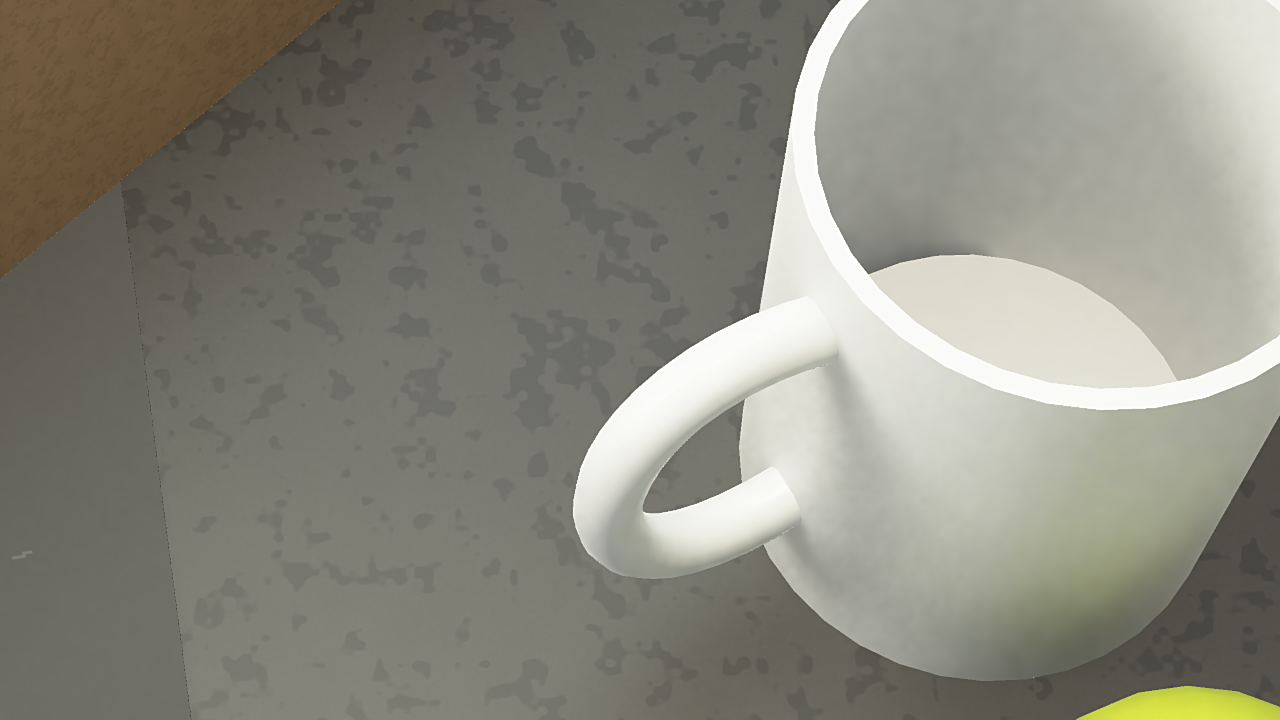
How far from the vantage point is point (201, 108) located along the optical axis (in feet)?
1.542

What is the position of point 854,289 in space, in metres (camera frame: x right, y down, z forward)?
(0.028, -0.009, 0.349)

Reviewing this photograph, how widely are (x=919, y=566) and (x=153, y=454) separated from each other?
0.130 meters

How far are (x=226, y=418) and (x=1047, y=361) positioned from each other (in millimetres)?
138

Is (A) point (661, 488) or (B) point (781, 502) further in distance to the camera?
(A) point (661, 488)

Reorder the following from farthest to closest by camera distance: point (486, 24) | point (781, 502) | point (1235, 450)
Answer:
point (486, 24), point (781, 502), point (1235, 450)

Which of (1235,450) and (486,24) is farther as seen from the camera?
(486,24)

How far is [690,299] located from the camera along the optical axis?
45.9cm

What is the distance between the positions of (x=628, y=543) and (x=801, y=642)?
0.188 feet

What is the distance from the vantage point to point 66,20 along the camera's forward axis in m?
0.419

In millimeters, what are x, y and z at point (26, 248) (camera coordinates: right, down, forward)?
(-104, -19, 455)

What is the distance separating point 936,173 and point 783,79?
0.055m

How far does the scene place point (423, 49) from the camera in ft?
1.576

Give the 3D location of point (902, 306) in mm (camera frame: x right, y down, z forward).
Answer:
(45, -9, 455)

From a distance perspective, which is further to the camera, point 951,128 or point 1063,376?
point 1063,376

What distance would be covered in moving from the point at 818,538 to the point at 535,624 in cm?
5.0

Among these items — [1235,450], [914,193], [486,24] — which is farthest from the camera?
[486,24]

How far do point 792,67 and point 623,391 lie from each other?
7.2 cm

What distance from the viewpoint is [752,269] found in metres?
0.462

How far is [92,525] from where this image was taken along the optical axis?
1.426ft

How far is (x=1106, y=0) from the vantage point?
15.42 inches

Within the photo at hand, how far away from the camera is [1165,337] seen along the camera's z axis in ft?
1.473

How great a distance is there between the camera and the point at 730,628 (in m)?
0.432
